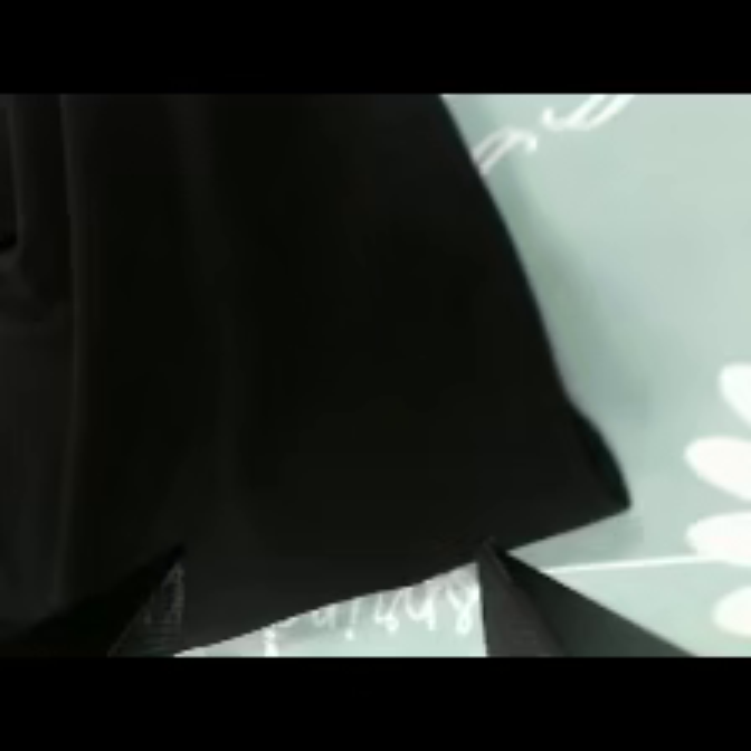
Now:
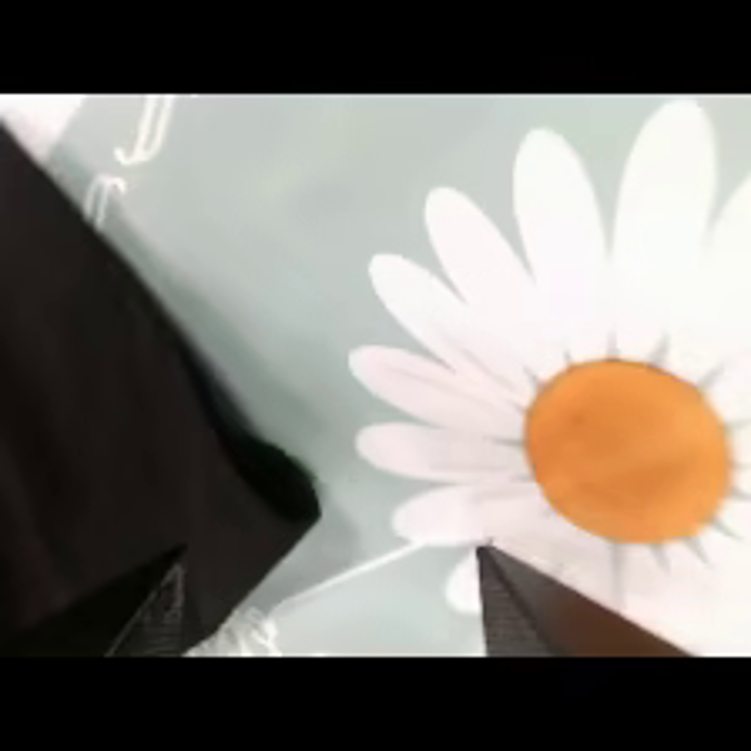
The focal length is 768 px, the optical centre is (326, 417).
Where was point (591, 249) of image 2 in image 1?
out of view
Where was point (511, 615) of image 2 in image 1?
on the gripper
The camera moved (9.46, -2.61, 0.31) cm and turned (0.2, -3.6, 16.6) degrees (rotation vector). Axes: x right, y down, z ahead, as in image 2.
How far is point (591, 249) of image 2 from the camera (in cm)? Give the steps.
In image 1: out of view, so can't triangulate
Estimated depth: about 14.0 cm
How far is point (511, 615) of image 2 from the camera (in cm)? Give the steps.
In image 1: it moves with the camera, so can't triangulate
Estimated depth: about 17.1 cm
